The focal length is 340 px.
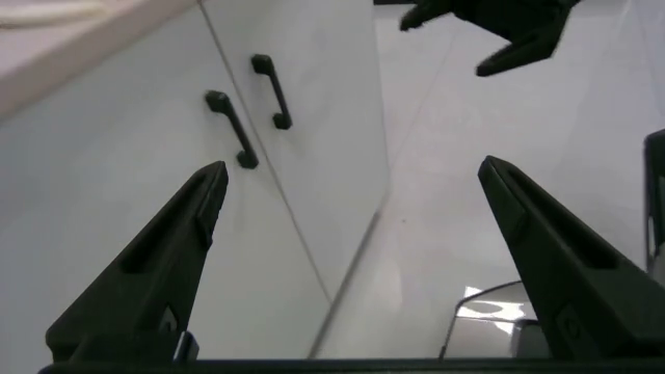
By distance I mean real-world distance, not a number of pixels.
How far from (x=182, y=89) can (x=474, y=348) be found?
589 millimetres

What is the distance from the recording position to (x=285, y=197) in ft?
1.73

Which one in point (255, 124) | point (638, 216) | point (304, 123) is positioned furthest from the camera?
point (638, 216)

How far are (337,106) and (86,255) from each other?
45.1 centimetres

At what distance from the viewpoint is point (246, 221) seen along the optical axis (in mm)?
459

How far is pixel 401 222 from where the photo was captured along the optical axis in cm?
101.7

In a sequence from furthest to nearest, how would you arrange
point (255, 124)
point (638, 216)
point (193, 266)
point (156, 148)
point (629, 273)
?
point (638, 216) → point (255, 124) → point (156, 148) → point (193, 266) → point (629, 273)

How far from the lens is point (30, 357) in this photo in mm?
261

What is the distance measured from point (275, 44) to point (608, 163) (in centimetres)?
106.0

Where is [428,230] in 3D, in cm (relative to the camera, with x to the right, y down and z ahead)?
(28.0, 11.3, 98.3)

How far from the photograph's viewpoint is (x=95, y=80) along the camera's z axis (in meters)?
0.27

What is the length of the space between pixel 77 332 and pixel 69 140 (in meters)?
0.25

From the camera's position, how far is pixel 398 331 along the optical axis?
32.46 inches

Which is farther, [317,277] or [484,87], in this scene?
[484,87]

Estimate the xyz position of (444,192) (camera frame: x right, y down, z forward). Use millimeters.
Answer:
(347, 6, 1051)

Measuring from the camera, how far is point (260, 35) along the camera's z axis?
41.8cm

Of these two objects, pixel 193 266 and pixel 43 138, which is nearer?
pixel 193 266

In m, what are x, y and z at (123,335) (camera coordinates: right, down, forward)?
(-0.041, 0.029, 0.067)

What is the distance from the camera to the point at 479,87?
1.33 metres

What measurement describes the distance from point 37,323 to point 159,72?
22.9 cm

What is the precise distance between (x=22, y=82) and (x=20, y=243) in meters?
0.11

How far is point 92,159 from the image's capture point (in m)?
0.28

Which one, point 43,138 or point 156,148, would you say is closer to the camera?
point 43,138
